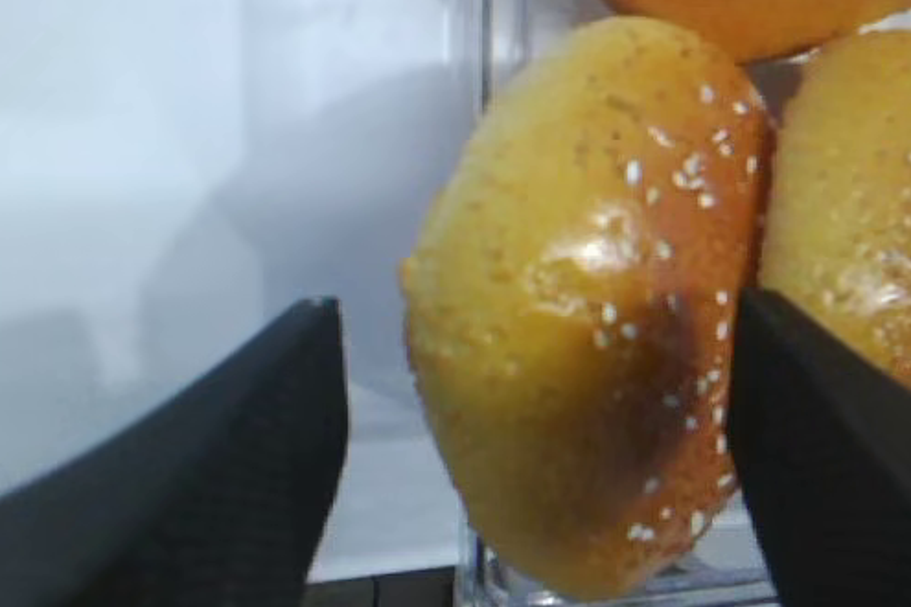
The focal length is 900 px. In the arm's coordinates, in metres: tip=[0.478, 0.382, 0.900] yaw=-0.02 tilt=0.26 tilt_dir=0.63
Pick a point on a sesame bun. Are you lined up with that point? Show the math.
Sesame bun: at (584, 304)
Where the gripper would land: (538, 397)
Gap right in the image ≈ 0.006 m
Gap up in the image ≈ 0.013 m
Image right, in the arm's axes = (cos(yaw), sin(yaw)) = (cos(-0.02), sin(-0.02)) = (1.000, -0.020)
Image up, in the arm's axes = (-sin(yaw), cos(yaw)) = (0.020, 1.000)
Move = gap right * image right + gap up * image up = 0.006 * (1.000, -0.020) + 0.013 * (0.020, 1.000) = (0.006, 0.013) m
New position = tip + move = (0.478, 0.382) + (0.006, 0.013) = (0.484, 0.395) m
Length of the move = sqrt(0.006^2 + 0.013^2) = 0.014 m
Lined up (within 0.02 m)? 0.014 < 0.02, so yes
